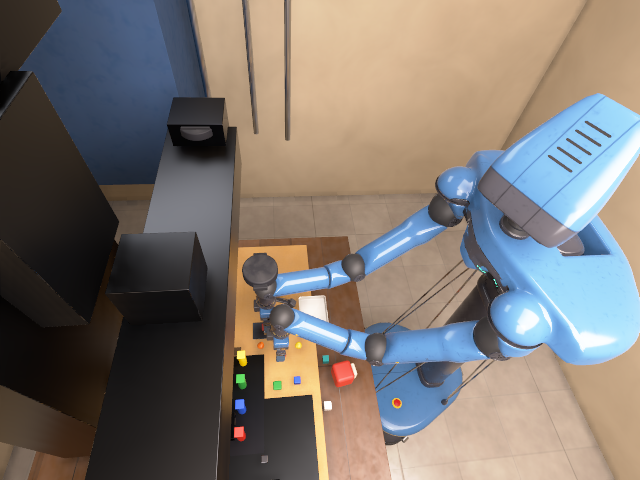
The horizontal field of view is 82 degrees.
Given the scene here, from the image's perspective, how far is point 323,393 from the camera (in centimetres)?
130.2

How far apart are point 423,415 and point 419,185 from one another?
5.868 feet

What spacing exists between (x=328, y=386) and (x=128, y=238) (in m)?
0.88

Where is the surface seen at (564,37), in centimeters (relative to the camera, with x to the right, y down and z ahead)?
(139.7, -115.7, 209.6)

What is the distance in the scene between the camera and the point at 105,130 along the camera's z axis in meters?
1.55

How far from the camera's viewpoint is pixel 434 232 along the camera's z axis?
118.0 centimetres

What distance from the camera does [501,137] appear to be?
2.65 m

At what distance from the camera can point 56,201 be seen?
57.1 cm

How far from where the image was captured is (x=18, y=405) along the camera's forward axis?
0.67 metres

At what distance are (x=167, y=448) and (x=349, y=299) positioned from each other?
971mm

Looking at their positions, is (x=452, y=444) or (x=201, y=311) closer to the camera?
(x=201, y=311)

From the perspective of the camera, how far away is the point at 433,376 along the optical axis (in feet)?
5.70

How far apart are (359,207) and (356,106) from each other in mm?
832

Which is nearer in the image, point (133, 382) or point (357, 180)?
point (133, 382)

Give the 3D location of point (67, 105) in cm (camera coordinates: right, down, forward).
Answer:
(-99.5, -53.0, 144.6)

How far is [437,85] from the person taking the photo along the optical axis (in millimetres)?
2261

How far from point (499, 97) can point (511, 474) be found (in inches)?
86.09

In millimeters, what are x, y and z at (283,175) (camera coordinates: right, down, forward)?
(-272, -481, 2734)

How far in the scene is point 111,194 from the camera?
2.72 metres

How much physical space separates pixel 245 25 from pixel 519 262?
1530 millimetres

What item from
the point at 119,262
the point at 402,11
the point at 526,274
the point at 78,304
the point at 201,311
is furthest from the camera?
the point at 402,11

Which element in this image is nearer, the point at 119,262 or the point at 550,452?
the point at 119,262

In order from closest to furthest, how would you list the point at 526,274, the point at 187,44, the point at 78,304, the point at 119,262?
the point at 78,304 → the point at 119,262 → the point at 526,274 → the point at 187,44
